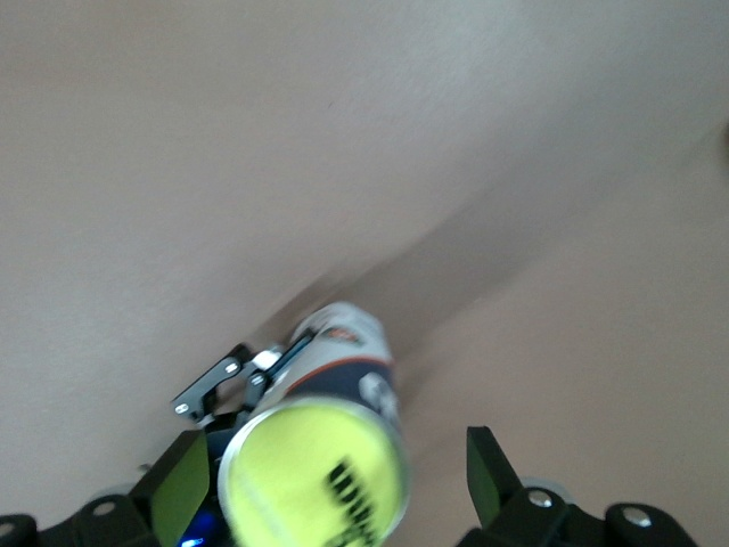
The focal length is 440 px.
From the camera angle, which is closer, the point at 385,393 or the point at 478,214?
the point at 385,393

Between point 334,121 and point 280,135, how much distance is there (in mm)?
43

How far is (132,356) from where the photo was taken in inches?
15.03

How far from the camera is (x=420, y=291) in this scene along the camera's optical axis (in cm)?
37.6

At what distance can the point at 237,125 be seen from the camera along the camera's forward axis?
1.123ft

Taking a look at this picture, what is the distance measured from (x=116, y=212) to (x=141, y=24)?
0.470ft

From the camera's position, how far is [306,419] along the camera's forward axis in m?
0.18

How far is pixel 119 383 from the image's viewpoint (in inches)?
15.23

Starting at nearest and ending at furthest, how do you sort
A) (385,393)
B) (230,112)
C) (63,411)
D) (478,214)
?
1. (385,393)
2. (230,112)
3. (478,214)
4. (63,411)

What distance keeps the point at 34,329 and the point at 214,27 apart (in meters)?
0.29

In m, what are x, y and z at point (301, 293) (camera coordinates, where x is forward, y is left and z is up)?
(0.374, 0.056, -0.015)

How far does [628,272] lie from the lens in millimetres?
379

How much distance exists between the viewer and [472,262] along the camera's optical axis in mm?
372

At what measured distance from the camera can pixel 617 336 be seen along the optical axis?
39.2 centimetres

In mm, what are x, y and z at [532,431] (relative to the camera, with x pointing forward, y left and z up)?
(411, -155, -146)

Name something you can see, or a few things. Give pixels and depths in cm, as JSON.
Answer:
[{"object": "yellow-green felt tennis ball", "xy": [313, 470], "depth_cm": 17.7}]

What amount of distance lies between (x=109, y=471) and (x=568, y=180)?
48.3cm

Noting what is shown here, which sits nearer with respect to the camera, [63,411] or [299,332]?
[299,332]
